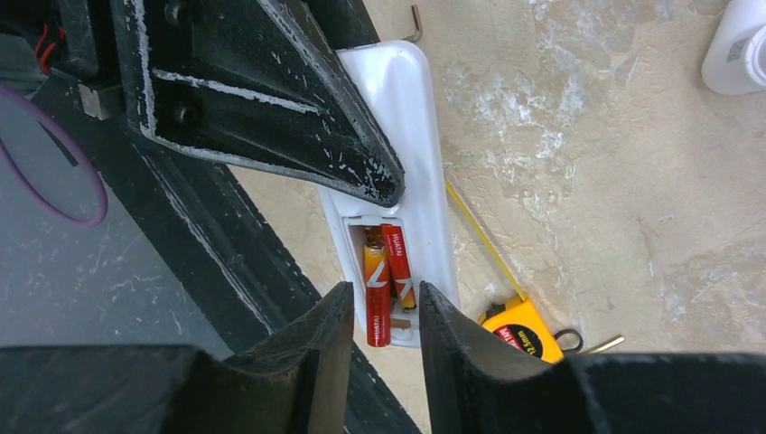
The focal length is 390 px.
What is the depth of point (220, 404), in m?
0.038
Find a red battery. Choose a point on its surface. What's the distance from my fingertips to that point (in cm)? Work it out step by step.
Where the fingertips would meet: pixel (385, 292), depth ≈ 14.8 cm
Red battery: pixel (376, 261), depth ≈ 15.7 cm
Forward = object depth − fingertip depth = 15.7 − 14.8 = 0.9 cm
Right of the fingertips ≈ -0.4 cm
Down from the fingertips ≈ -1.0 cm
Total distance = √(forward² + right² + down²) = √(0.9² + (-0.4)² + (-1.0)²) = 1.4 cm
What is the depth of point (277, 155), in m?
0.128
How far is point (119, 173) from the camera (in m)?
0.340
